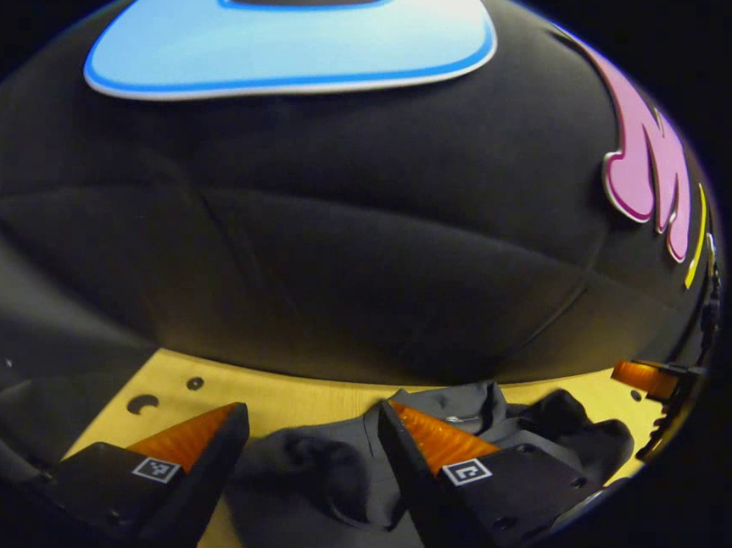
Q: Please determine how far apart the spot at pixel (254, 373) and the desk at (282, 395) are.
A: About 0.061 m.
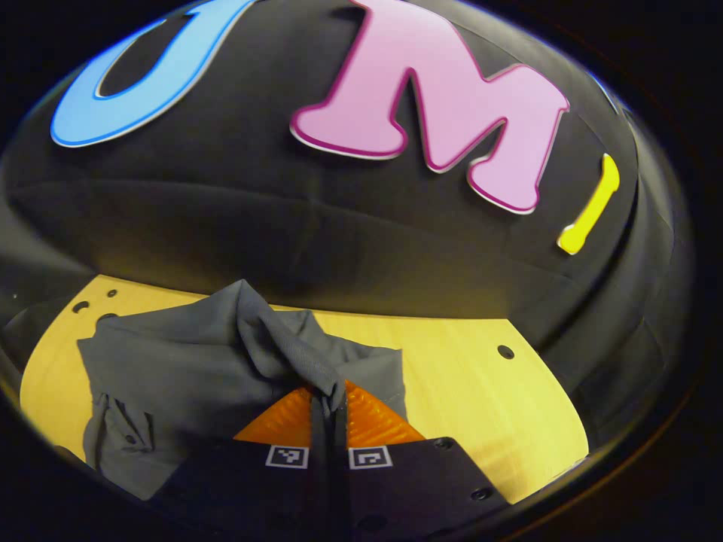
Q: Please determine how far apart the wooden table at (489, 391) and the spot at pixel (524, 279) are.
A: About 0.286 m.
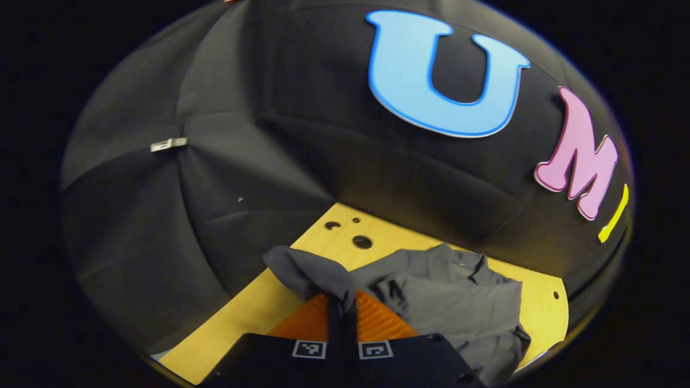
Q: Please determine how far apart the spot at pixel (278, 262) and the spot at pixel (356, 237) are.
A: About 0.360 m.
